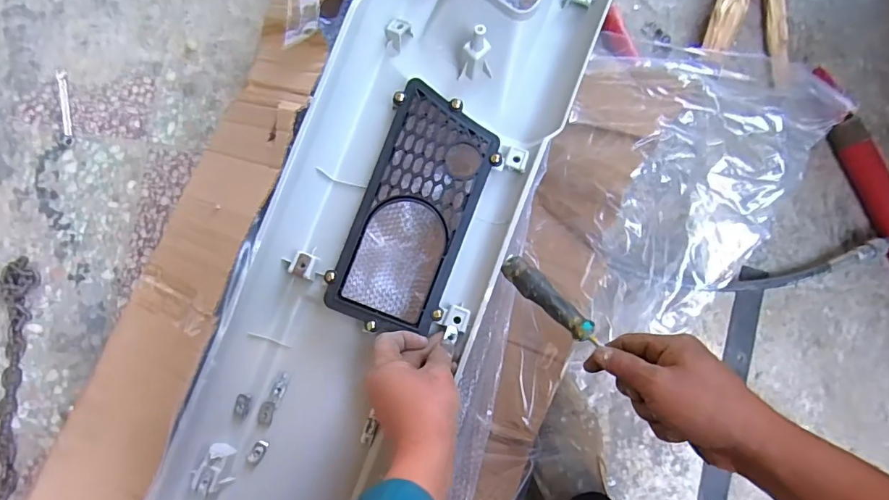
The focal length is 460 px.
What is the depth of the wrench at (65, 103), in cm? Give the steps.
Opposite edges: (60, 69), (68, 145)
Actual size parallel to the image plane: about 10.7 cm
Apparent size = sqrt((68 - 60)^2 + (145 - 69)^2) = 76 px
Distance = focal length * actual size / apparent size = 460 * 10.7 / 76 = 64.8 cm
